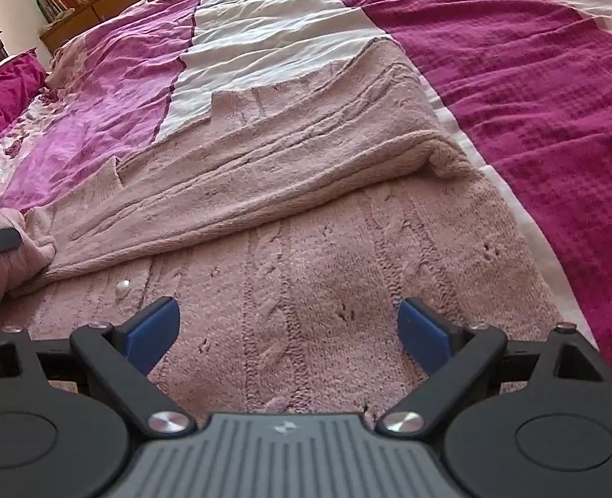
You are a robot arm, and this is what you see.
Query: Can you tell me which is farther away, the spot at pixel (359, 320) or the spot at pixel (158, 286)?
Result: the spot at pixel (158, 286)
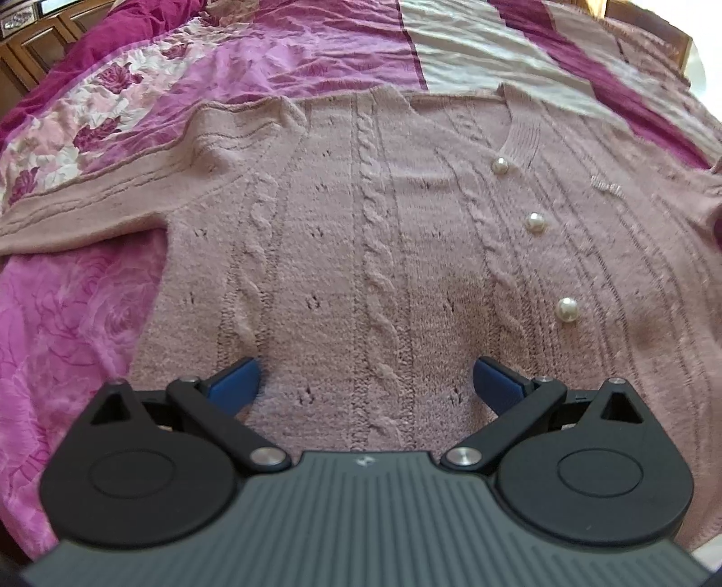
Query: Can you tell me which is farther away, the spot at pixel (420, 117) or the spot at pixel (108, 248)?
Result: the spot at pixel (420, 117)
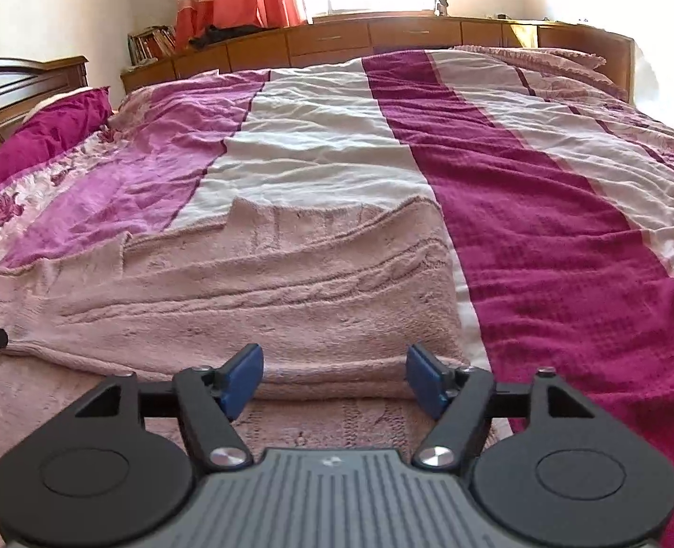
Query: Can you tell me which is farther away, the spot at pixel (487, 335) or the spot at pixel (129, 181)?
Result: the spot at pixel (129, 181)
